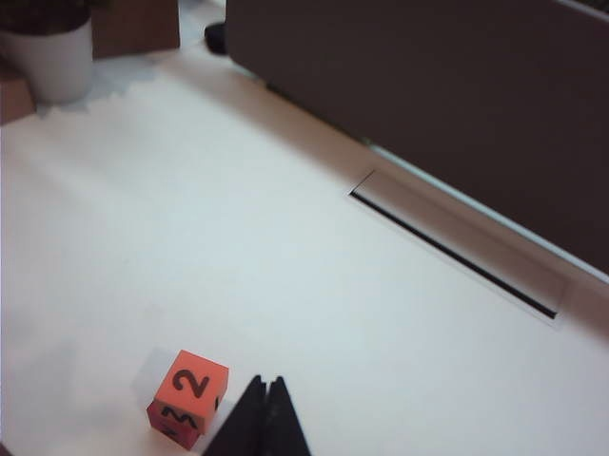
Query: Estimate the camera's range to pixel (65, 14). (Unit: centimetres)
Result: 72.6 centimetres.
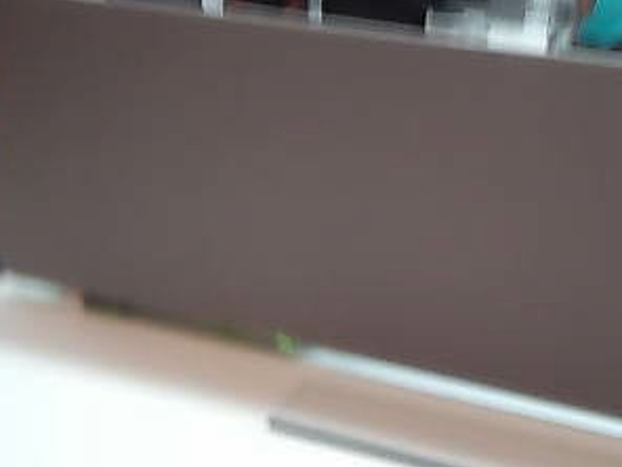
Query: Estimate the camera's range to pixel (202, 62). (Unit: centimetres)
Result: 94.4 centimetres.
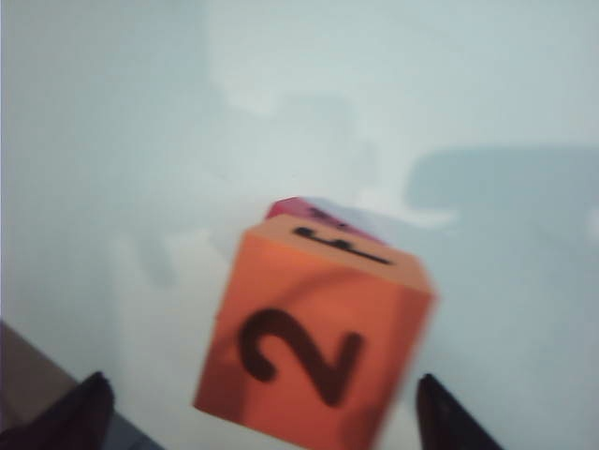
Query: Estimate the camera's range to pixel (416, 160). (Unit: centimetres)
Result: 19.0 centimetres.
